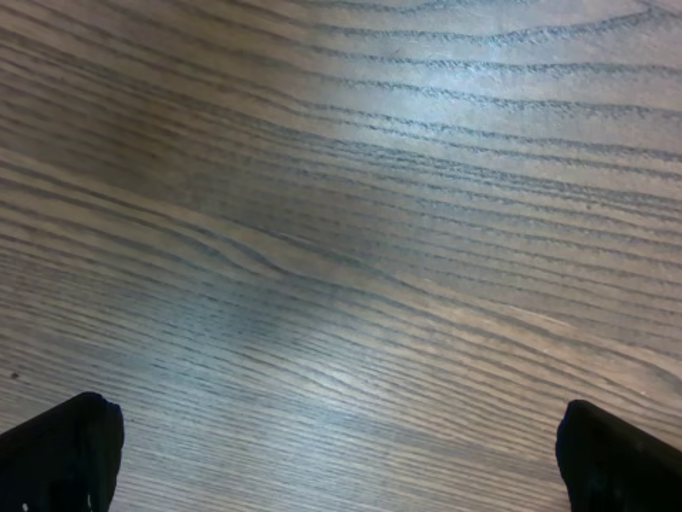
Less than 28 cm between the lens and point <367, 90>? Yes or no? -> yes
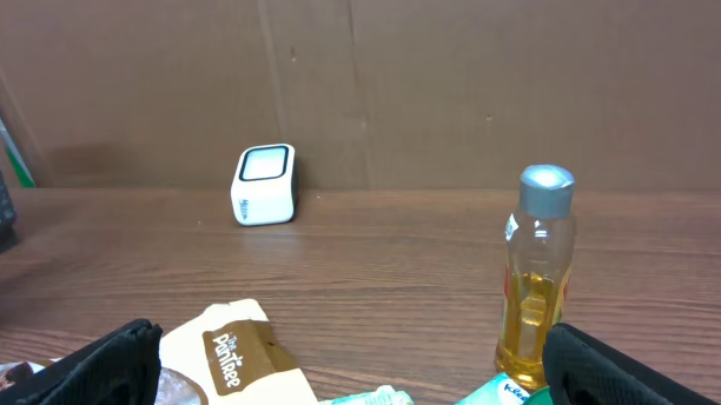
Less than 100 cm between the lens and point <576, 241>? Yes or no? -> yes
